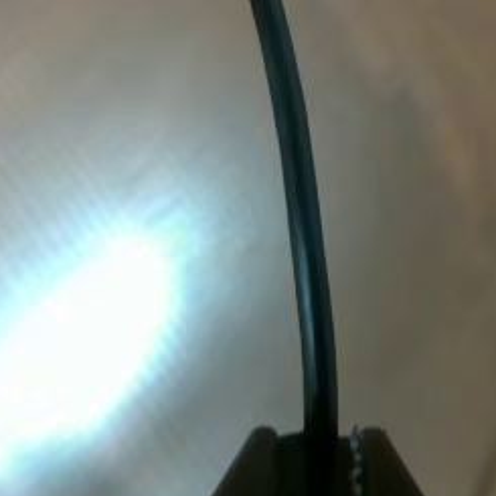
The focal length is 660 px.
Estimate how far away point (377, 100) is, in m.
0.250
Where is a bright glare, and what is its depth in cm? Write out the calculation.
Pixel: (69, 357)
Edges: (29, 310), (120, 400)
Size in pixels = sqrt((120 - 29)^2 + (400 - 310)^2) = 128 px
Actual size ≈ 5.4 cm
Distance from the camera = focal length * actual size / size in pixels = 660 * 5.4 / 128 = 27.8 cm
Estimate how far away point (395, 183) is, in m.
0.255
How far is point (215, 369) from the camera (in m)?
0.274
